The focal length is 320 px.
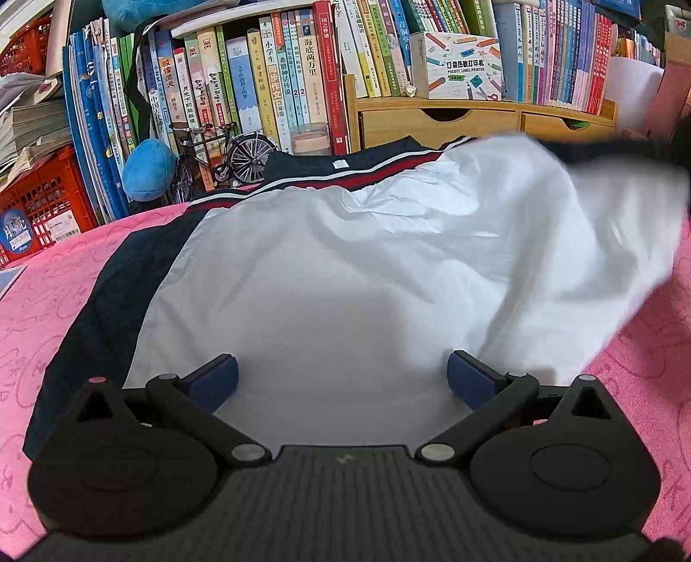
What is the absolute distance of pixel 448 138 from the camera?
0.36 metres

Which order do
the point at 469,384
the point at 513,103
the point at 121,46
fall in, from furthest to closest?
the point at 513,103, the point at 121,46, the point at 469,384

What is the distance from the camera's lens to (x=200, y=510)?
0.135 ft

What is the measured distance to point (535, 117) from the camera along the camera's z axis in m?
0.35

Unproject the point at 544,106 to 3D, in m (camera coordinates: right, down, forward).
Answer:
(0.303, -0.260, 0.364)

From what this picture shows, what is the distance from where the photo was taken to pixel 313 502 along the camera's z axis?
46 mm

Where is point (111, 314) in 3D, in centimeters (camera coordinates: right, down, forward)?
(-14.6, 2.3, 16.3)

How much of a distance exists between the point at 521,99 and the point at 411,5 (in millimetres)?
209

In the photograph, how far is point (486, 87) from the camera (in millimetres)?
336

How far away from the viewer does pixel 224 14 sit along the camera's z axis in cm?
26.1

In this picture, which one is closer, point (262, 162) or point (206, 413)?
point (206, 413)

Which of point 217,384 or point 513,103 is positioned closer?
point 217,384

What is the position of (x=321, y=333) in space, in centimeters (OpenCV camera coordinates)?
(-1.0, 2.5, 14.6)

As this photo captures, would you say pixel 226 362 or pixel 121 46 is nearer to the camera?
pixel 226 362

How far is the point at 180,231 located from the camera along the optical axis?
0.23 m

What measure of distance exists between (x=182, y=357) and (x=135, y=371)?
3.0cm

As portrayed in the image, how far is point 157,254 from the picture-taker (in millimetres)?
212

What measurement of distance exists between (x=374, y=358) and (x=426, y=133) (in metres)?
0.32

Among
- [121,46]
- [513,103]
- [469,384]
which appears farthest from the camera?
[513,103]

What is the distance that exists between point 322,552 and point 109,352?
0.17 m

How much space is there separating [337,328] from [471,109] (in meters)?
0.36

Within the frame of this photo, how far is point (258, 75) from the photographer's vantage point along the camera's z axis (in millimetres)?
335

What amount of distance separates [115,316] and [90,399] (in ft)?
0.39
